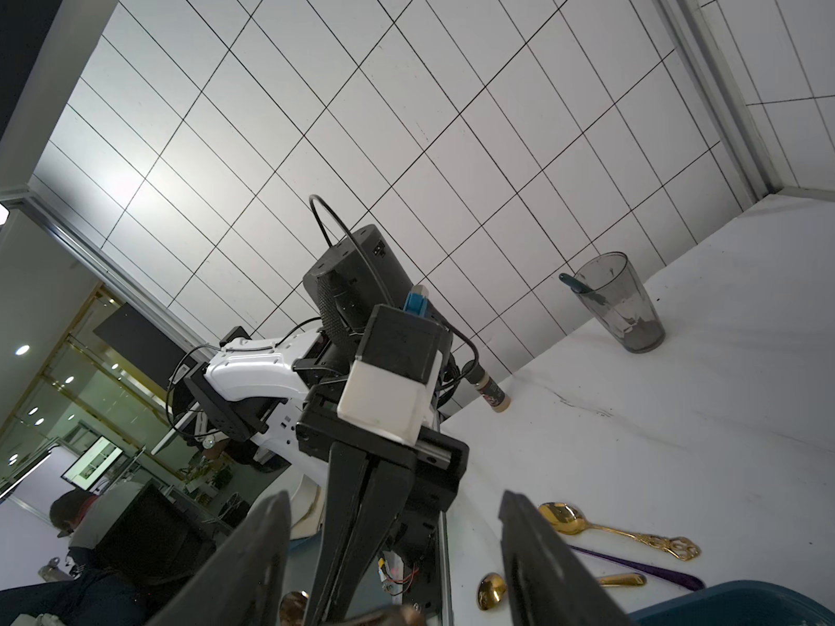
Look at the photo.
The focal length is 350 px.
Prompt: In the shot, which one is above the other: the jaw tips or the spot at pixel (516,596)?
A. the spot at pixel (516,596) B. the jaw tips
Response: B

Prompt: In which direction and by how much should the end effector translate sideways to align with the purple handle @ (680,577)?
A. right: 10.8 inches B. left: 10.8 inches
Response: A

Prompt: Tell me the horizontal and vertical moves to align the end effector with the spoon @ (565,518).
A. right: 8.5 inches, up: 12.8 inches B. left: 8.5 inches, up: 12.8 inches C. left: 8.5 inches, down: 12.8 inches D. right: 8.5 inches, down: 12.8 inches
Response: D

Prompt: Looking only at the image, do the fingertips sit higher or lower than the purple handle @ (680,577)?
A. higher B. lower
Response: A

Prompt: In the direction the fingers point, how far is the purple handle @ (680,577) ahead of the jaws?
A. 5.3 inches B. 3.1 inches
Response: A

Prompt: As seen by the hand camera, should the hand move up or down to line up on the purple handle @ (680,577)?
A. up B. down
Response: B

